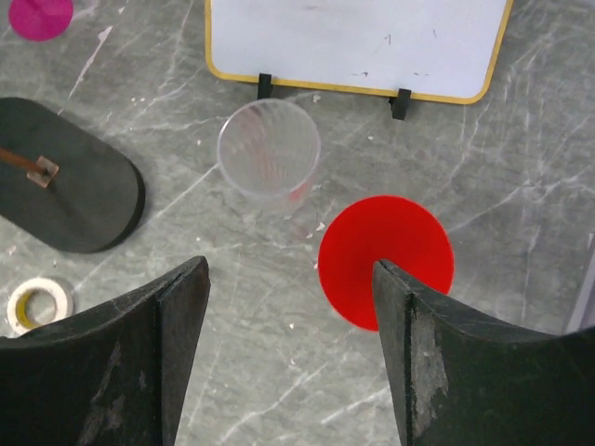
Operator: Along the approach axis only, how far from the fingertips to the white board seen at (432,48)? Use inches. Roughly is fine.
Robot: Roughly 11 inches ahead of the tips.
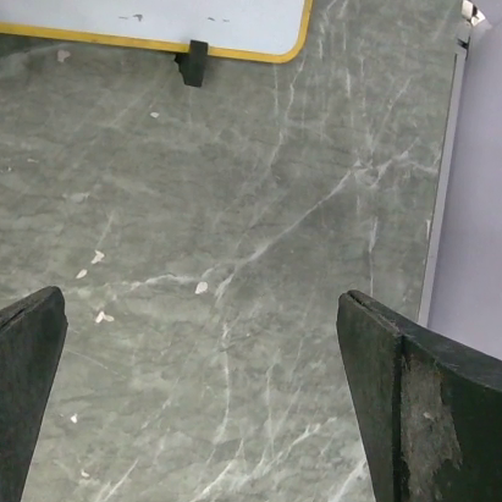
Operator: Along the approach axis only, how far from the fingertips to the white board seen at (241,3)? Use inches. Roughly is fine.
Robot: Roughly 11 inches ahead of the tips.
